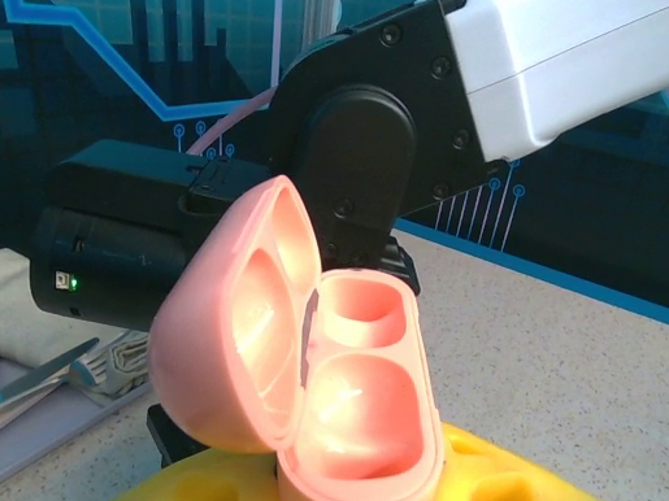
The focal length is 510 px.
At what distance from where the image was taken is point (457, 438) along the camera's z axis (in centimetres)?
7.7

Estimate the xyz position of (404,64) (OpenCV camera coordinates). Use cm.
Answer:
(2.0, -5.3, 14.7)

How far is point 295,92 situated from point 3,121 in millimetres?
472

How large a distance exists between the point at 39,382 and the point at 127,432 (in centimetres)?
7.9

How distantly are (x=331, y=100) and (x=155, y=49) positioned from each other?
551mm

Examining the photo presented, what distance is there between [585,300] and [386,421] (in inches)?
25.00

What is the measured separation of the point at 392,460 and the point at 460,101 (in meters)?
0.117

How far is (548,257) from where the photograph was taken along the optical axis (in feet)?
2.363

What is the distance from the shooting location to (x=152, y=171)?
0.179 metres

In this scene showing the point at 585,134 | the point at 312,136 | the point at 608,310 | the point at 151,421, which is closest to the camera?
the point at 312,136

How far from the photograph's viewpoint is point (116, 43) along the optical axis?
1.864 feet

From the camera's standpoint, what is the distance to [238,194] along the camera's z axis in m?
0.179

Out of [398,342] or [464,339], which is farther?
[464,339]

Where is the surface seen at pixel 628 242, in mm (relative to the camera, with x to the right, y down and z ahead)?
(388, -11, 656)

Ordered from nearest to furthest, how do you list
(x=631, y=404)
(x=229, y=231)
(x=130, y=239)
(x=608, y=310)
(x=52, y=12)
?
(x=229, y=231)
(x=130, y=239)
(x=631, y=404)
(x=52, y=12)
(x=608, y=310)

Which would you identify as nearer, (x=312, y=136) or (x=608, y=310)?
(x=312, y=136)

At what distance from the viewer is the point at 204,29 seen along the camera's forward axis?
2.161ft

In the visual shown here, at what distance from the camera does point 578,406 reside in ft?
1.433

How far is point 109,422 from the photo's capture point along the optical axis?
1.209 ft

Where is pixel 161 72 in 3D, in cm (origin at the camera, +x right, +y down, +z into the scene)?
(-20.9, -21.6, 62.5)

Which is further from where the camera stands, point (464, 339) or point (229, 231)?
point (464, 339)

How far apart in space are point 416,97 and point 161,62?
55.5cm

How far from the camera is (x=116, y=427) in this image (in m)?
0.365
